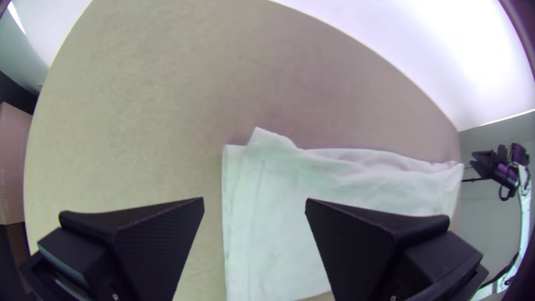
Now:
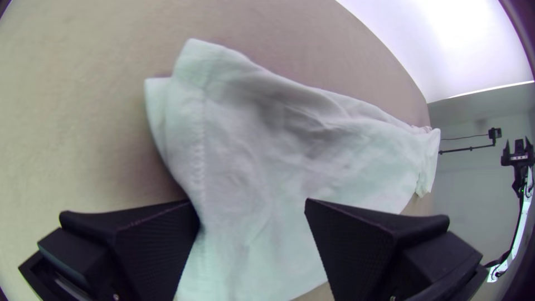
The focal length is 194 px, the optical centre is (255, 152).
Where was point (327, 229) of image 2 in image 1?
on the gripper
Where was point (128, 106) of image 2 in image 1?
[212, 163]
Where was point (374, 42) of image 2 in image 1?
[403, 84]
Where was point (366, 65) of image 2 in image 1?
[393, 112]
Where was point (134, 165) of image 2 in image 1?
[216, 201]
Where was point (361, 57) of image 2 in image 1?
[389, 105]
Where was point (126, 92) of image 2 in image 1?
[210, 153]
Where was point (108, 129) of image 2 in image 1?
[199, 177]
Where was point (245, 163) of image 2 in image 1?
[286, 204]
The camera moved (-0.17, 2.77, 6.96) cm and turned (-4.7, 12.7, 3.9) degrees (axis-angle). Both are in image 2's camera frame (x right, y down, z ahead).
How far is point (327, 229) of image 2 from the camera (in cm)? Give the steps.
Same point in image 1: it moves with the camera, so can't triangulate
Estimated depth ≈ 8.2 cm
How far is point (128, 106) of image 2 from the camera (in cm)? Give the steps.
Same point in image 1: (212, 163)
Lens distortion: too large to triangulate
Estimated depth ≈ 9.5 cm
